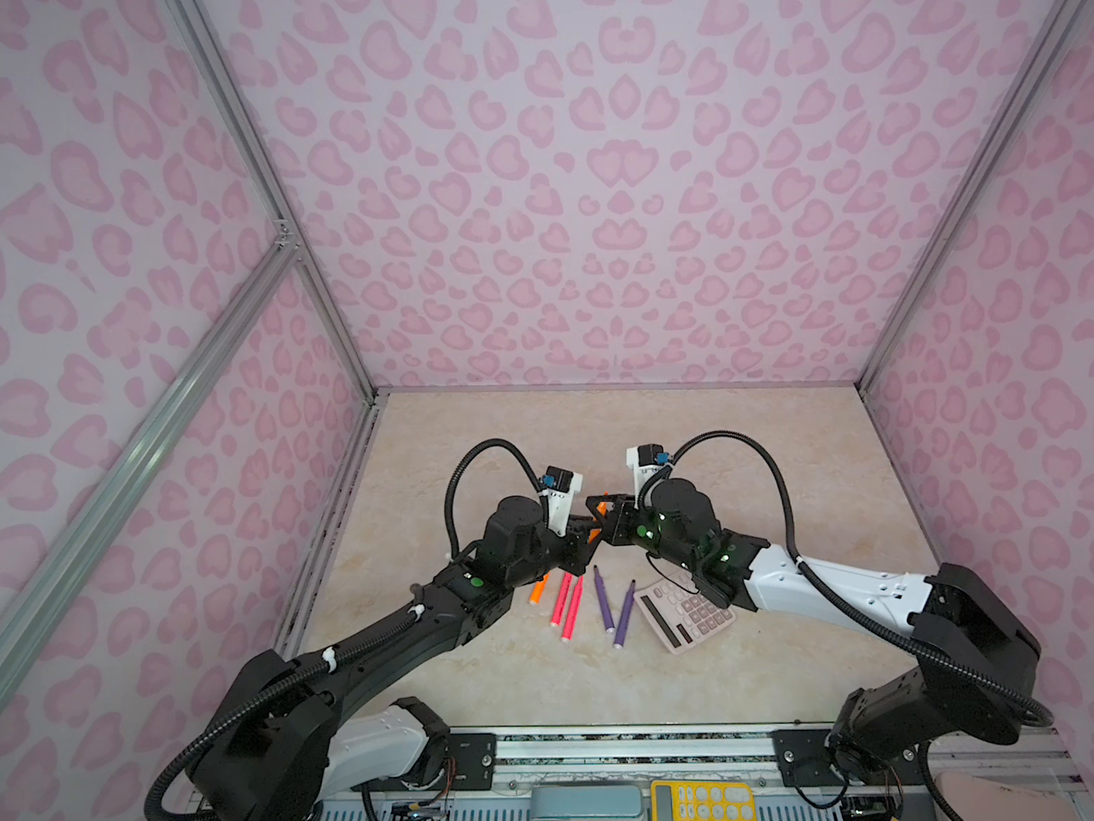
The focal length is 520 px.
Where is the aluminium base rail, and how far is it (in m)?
(802, 753), 0.754 m
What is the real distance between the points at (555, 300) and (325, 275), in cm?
45.5
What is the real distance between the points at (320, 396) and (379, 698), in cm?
75.3
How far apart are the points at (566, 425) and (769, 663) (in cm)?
61.3
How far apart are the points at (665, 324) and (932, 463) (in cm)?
61.1
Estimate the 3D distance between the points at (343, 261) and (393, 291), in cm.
10.3
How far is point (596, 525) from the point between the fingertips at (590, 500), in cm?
4.9
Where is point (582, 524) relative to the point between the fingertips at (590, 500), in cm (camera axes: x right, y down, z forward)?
-1.1, 2.4, -7.3
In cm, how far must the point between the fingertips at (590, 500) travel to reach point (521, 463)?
16.0
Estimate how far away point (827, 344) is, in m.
1.19
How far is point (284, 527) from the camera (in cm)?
95.7
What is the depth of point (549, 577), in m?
0.93
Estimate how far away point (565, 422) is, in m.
1.17
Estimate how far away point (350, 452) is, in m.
1.18
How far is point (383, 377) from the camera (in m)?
1.25
